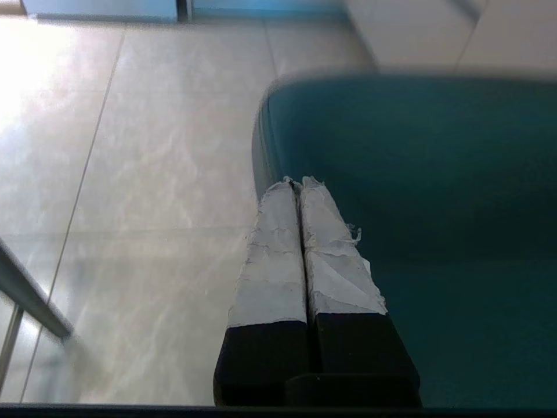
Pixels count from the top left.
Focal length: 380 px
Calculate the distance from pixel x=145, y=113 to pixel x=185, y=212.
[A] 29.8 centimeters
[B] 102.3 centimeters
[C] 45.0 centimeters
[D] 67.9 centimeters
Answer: [C]
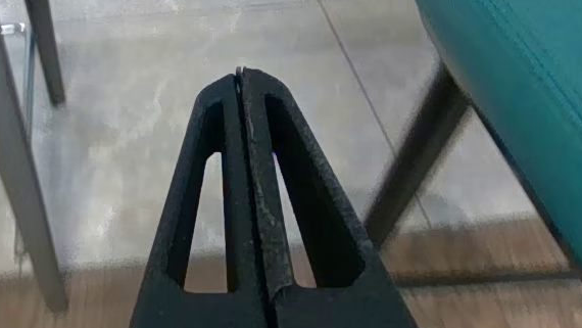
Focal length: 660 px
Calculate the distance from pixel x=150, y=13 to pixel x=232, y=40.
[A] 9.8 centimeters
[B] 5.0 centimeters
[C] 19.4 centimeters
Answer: [C]
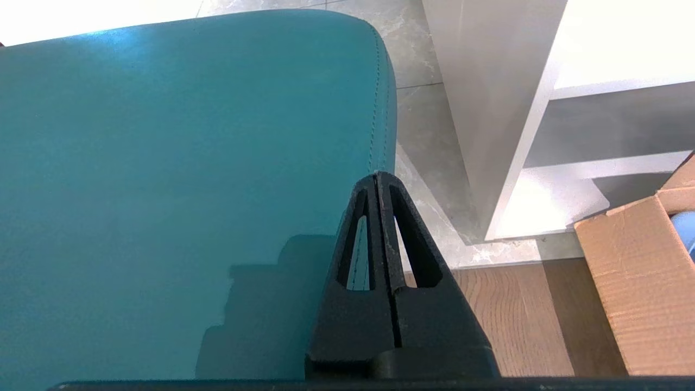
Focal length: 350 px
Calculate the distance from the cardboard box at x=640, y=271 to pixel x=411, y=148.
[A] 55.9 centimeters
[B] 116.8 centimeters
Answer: [A]
